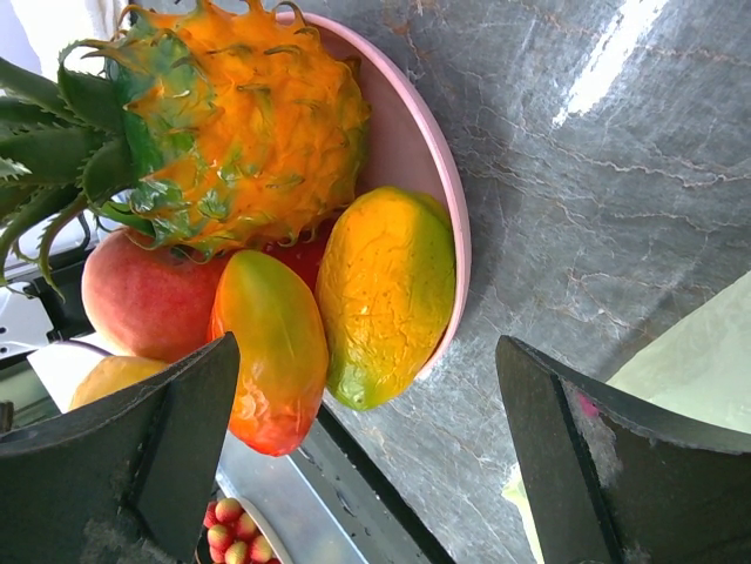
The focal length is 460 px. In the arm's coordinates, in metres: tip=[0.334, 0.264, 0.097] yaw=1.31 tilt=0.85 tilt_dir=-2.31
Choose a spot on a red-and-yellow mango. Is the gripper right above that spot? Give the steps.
Red-and-yellow mango: pixel (270, 353)
Going straight down, the gripper lands at: (507, 261)
Gap right in the picture: about -0.039 m
Gap up in the picture: about -0.017 m
Picture right, in the arm's axes = (cos(yaw), sin(yaw)) = (cos(1.31), sin(1.31)) = (0.258, 0.966)
Picture up, in the arm's axes = (-sin(yaw), cos(yaw)) = (-0.966, 0.258)
Move = gap right * picture right + gap up * picture up = -0.039 * (0.258, 0.966) + (-0.017) * (-0.966, 0.258) = (0.006, -0.042) m
Goal = tip + move = (0.334, 0.264) + (0.006, -0.042) = (0.340, 0.222) m
Length of the move = sqrt(0.006^2 + (-0.042)^2) = 0.042 m
Lined up (within 0.02 m)? 0.042 >= 0.02, so no
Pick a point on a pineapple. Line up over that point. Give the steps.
Pineapple: pixel (247, 129)
Going straight down, the gripper lands at: (507, 261)
Gap right in the picture: about -0.061 m
Gap up in the picture: about 0.059 m
Picture right, in the arm's axes = (cos(yaw), sin(yaw)) = (cos(1.31), sin(1.31)) = (0.258, 0.966)
Picture up, in the arm's axes = (-sin(yaw), cos(yaw)) = (-0.966, 0.258)
Move = gap right * picture right + gap up * picture up = -0.061 * (0.258, 0.966) + 0.059 * (-0.966, 0.258) = (-0.073, -0.044) m
Goal = tip + move = (0.334, 0.264) + (-0.073, -0.044) = (0.261, 0.220) m
Length of the move = sqrt((-0.073)^2 + (-0.044)^2) = 0.085 m
Lined up before moving (within 0.02 m)? 0.085 >= 0.02, so no
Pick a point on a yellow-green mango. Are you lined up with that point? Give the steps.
Yellow-green mango: pixel (387, 294)
Going straight down, the gripper lands at: (507, 261)
Gap right in the picture: about -0.018 m
Gap up in the picture: about 0.000 m
Picture right, in the arm's axes = (cos(yaw), sin(yaw)) = (cos(1.31), sin(1.31)) = (0.258, 0.966)
Picture up, in the arm's axes = (-sin(yaw), cos(yaw)) = (-0.966, 0.258)
Move = gap right * picture right + gap up * picture up = -0.018 * (0.258, 0.966) + 0.000 * (-0.966, 0.258) = (-0.005, -0.017) m
Goal = tip + move = (0.334, 0.264) + (-0.005, -0.017) = (0.329, 0.247) m
Length of the move = sqrt((-0.005)^2 + (-0.017)^2) = 0.018 m
Lined up (within 0.02 m)? 0.018 < 0.02, so yes
